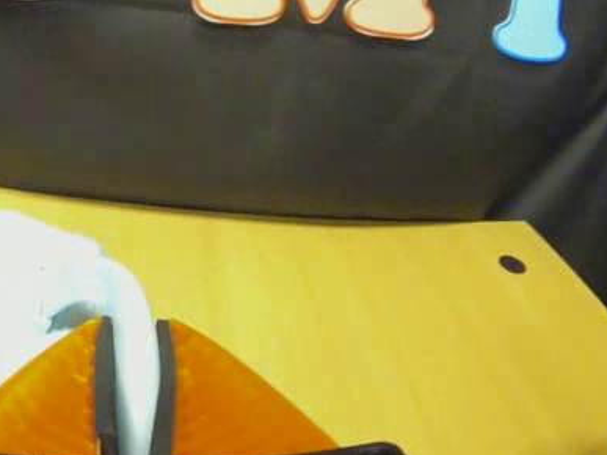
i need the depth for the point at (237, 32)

0.581m

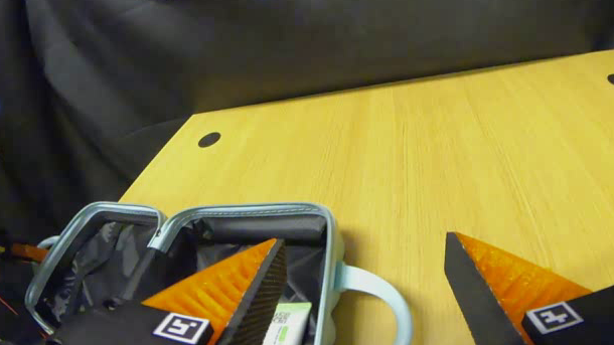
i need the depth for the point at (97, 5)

0.529m

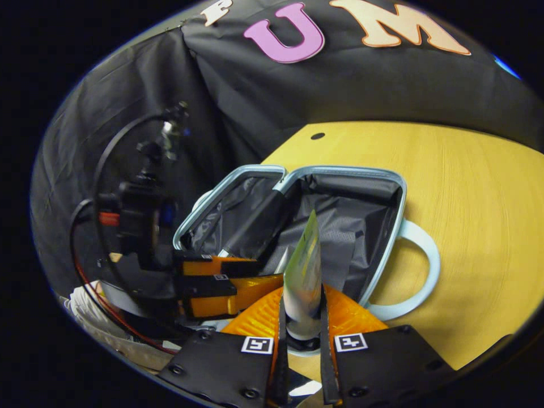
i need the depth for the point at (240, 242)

0.298m

